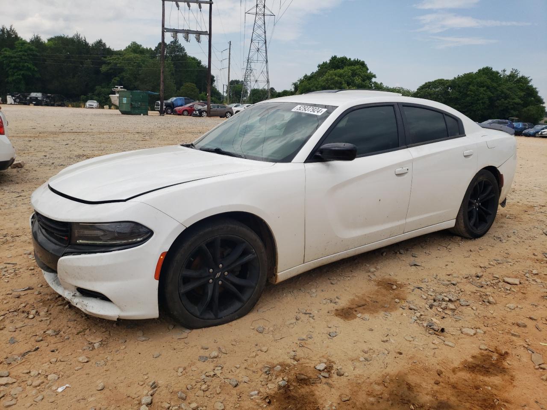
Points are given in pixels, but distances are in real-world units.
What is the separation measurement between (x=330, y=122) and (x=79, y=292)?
88.2 inches

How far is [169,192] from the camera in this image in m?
2.70

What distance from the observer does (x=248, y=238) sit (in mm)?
3000

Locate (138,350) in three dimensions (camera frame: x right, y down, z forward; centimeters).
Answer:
(-86, 93, 274)

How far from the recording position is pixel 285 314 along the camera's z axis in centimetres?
323

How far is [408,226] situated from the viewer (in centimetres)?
405

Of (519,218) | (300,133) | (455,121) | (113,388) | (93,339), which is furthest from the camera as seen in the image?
(519,218)

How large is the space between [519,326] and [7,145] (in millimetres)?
7172

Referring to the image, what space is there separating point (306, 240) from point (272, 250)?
0.91 ft

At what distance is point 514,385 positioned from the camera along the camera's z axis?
98.1 inches

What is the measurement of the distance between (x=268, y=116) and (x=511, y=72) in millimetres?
68253

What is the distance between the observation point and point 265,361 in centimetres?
266

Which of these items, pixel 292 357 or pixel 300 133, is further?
pixel 300 133

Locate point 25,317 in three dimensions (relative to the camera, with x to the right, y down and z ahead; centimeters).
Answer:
(-175, 80, 305)

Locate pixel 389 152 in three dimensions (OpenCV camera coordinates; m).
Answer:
(1.03, -0.46, 3.83)

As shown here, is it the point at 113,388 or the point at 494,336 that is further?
the point at 494,336

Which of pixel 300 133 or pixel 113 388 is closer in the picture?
pixel 113 388

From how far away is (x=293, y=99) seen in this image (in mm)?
4113

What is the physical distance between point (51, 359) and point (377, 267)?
9.19ft

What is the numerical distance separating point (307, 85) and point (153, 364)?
55581 millimetres

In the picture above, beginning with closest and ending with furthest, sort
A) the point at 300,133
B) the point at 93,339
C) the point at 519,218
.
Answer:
the point at 93,339, the point at 300,133, the point at 519,218

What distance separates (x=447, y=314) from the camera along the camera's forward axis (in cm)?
330

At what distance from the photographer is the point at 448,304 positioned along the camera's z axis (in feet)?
11.3
